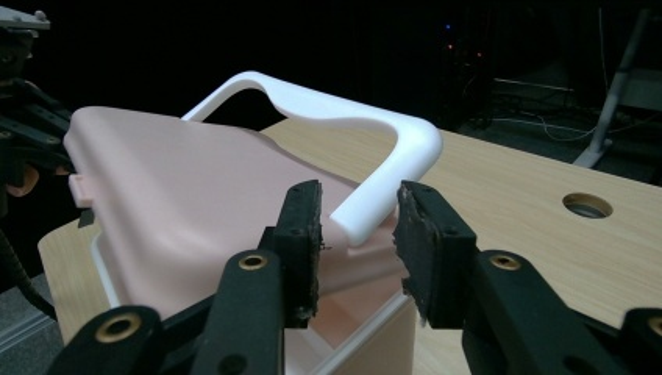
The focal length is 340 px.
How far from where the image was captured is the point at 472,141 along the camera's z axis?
1.834 ft

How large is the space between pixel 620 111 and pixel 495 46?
0.674m

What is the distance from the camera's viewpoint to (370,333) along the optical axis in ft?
0.553

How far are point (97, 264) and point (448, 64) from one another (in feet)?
6.205

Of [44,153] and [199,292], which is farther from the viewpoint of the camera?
[44,153]

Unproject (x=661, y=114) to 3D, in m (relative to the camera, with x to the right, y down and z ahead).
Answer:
(1.437, -0.315, 1.468)

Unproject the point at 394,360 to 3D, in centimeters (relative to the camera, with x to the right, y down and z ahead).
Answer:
(4.0, 10.8, 21.1)

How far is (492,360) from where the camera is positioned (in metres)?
0.065

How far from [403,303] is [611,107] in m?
1.641

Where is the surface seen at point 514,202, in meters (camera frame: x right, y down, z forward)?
(0.232, 0.019, 0.426)

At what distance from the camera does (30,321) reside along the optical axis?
3.752ft

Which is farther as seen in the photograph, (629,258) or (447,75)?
(447,75)

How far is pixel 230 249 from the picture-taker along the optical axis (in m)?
0.095

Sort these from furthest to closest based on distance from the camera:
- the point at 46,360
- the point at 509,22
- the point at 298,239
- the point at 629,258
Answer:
the point at 509,22 > the point at 46,360 > the point at 629,258 > the point at 298,239

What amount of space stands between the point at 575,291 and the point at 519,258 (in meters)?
0.321

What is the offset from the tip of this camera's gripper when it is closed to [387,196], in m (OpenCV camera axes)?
(0.014, -0.003, 0.021)

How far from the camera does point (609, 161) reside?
1.447m

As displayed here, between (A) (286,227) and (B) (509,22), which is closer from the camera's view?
(A) (286,227)

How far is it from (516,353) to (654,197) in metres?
0.499

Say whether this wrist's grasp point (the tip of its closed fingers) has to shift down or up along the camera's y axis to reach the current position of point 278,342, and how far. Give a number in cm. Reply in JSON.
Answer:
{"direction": "down", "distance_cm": 1.7}

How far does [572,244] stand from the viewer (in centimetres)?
35.9

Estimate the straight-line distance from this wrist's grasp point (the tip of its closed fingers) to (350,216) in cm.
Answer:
1.9

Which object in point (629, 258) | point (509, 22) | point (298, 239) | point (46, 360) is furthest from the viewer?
point (509, 22)

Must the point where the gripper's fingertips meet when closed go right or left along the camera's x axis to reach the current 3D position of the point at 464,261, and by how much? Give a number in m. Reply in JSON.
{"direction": "right", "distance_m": 0.020}

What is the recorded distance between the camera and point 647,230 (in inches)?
14.24

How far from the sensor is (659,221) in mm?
370

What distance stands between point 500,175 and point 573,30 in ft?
5.448
